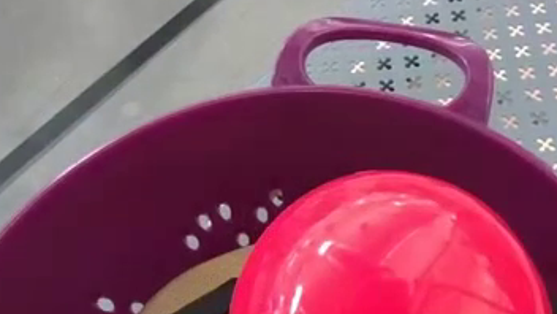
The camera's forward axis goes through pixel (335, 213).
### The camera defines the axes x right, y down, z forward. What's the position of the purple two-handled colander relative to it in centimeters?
(-6.6, 1.5, 12.5)

